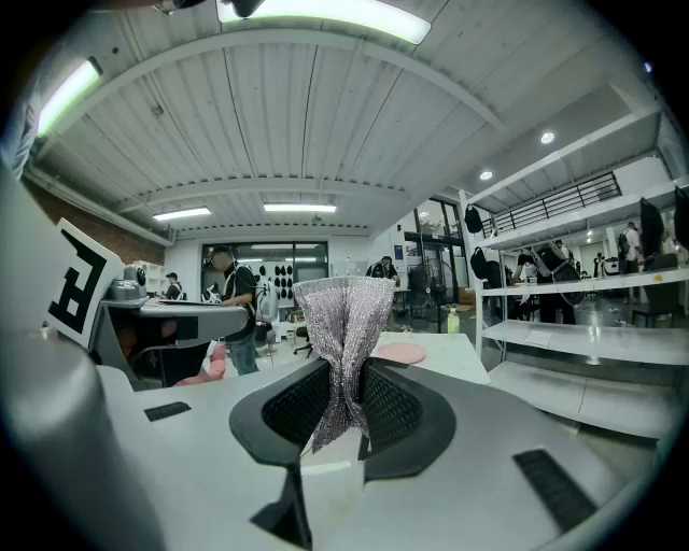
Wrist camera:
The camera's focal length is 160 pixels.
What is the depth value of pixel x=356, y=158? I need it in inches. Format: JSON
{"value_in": 76.9}
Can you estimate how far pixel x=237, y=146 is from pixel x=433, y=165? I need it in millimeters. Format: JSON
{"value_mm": 2724}
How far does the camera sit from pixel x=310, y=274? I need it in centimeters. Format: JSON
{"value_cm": 422.8}
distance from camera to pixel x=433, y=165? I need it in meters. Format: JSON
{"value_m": 2.004}
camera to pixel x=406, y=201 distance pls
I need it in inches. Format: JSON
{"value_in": 113.0}
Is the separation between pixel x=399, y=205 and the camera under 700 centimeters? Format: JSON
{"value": true}
